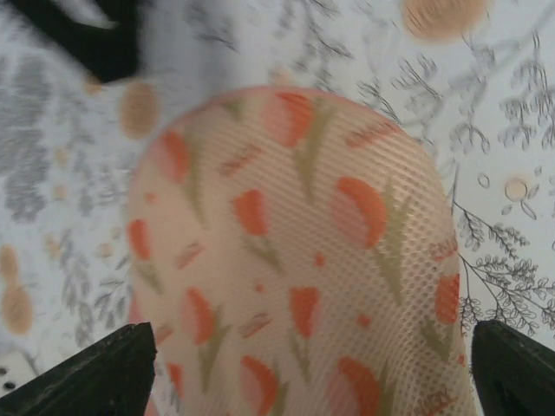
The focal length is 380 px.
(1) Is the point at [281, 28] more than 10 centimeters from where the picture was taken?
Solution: Yes
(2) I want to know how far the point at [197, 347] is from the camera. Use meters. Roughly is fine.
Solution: About 0.20 meters
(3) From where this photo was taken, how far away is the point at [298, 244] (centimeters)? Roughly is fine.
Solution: About 16 centimeters
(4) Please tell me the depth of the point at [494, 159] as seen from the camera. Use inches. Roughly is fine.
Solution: About 6 inches
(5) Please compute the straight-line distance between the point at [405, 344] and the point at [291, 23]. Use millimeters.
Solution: About 176 millimeters
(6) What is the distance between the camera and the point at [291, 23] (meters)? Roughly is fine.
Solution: About 0.21 meters
